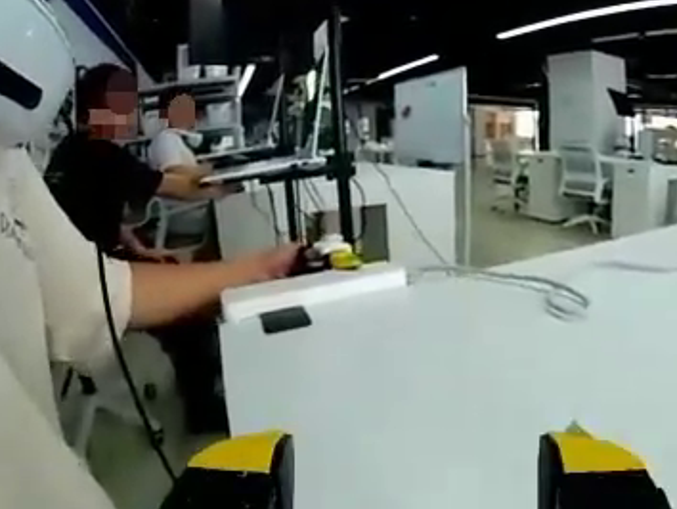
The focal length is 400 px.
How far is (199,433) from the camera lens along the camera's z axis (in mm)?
1419

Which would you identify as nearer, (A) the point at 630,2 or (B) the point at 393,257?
(B) the point at 393,257

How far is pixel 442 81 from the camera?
2.307 m

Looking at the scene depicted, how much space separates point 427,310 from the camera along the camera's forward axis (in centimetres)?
41.6

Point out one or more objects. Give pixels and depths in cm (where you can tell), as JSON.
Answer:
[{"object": "cable", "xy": [549, 284]}, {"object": "white block", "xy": [312, 291], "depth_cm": 46.8}]

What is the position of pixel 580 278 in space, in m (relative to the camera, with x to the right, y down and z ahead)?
(0.310, 0.032, 0.453)

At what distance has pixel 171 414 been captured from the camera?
1549mm

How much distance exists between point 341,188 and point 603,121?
600.1cm

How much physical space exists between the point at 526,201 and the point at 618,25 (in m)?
2.941

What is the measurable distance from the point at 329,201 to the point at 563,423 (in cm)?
170.7

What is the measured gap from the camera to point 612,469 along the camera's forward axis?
7.0 centimetres

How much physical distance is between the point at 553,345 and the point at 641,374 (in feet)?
0.281

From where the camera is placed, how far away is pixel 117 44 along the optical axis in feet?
12.115

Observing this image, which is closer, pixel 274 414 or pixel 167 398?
pixel 274 414

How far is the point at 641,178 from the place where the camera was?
2.634 meters

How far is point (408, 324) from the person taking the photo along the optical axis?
39.1 cm

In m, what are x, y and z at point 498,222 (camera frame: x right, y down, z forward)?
(1.702, -0.344, 4.079)

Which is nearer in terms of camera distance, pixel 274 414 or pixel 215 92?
pixel 274 414
